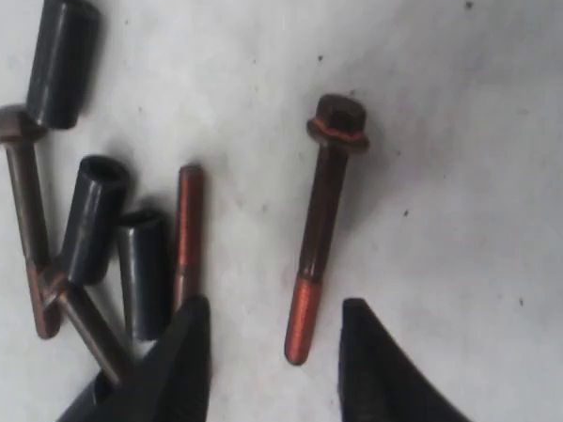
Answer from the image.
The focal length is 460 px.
**Question:** Looking at this photo, what's the depth of the spot at (151, 290)? Tell me briefly.
**Answer:** 5.9 in, roughly.

**Question:** Depth reading at the bolts at (322, 221)? Answer in a sentence.
**Answer:** I'd say 5.0 in.

**Question:** Determine whether the spot at (425, 391) is positioned at a distance of less than 1 in from the camera.
**Answer:** No

**Question:** Find the depth of the sleeves at (63, 61). Answer in a sentence.
**Answer:** It's roughly 5.5 in from the lens.

**Question:** Depth difference? the spot at (336, 368) vs. the spot at (504, 249). Answer in a sentence.
**Answer:** I'd say 1.0 in.

